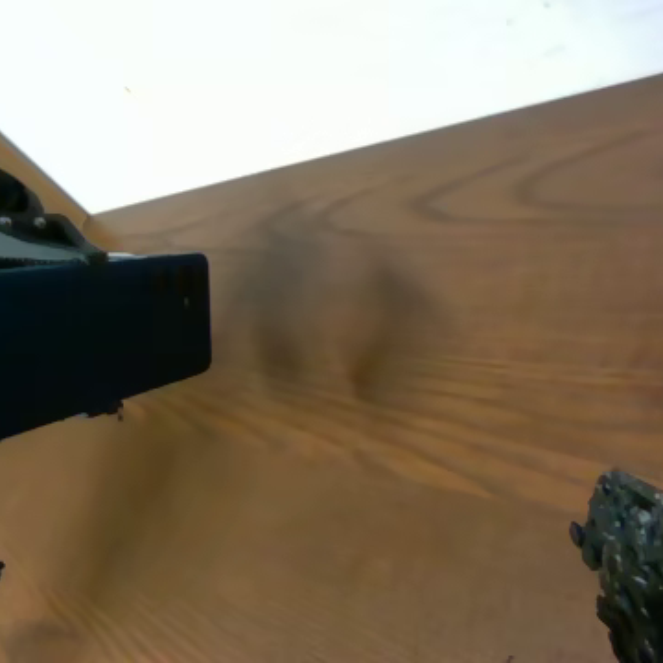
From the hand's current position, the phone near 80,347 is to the left.
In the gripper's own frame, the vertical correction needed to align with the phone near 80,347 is 5.8 centimeters down.
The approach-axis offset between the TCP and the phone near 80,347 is 19.0 centimeters.
